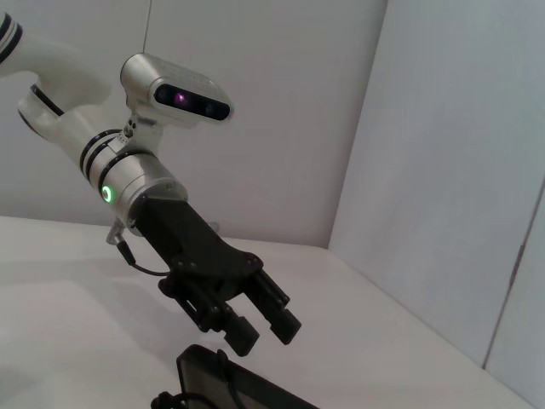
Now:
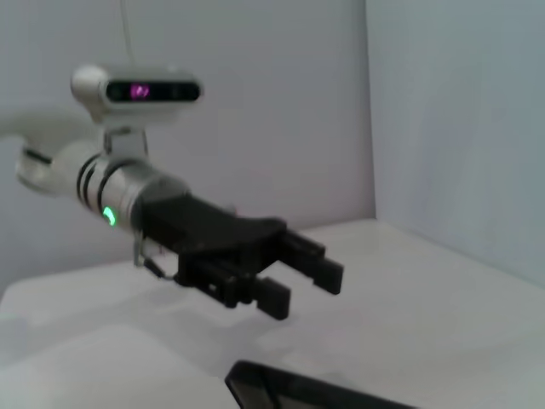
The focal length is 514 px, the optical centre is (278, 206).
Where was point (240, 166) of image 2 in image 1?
[219, 166]
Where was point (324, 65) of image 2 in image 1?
[322, 96]
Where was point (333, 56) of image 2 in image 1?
[332, 91]
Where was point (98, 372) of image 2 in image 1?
[43, 324]
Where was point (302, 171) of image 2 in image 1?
[275, 187]
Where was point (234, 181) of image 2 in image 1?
[209, 178]
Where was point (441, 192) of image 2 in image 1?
[396, 242]
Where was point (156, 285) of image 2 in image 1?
[114, 257]
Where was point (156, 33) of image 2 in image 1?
[177, 19]
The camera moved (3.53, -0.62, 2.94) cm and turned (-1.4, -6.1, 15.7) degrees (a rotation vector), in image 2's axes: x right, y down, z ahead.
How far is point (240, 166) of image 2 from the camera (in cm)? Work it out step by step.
In image 1: (219, 166)
Lens distortion: small
Corrected for the turn = (219, 166) rotated by (1.4, 6.1, -15.7) degrees = (263, 164)
Parallax in x = 263 − 240 = 23 px
Pixels from centre = 263 − 278 = -15 px
Depth = (focal length × move right − pixels from centre × move ahead) / parallax = (514 × 3.53 − (-15) × 2.94) / 23 = (1814.42 − (-44.1)) / 23 = 1858.52 / 23 = 80.8 cm
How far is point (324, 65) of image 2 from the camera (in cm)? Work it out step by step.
In image 1: (322, 96)
Lens distortion: small
Corrected for the turn = (322, 96) rotated by (1.4, 6.1, -15.7) degrees = (344, 66)
Parallax in x = 344 − 324 = 20 px
Pixels from centre = 344 − 278 = 66 px
Depth = (focal length × move right − pixels from centre × move ahead) / parallax = (514 × 3.53 − 66 × 2.94) / 20 = (1814.42 − 194.04) / 20 = 1620.38 / 20 = 81.0 cm
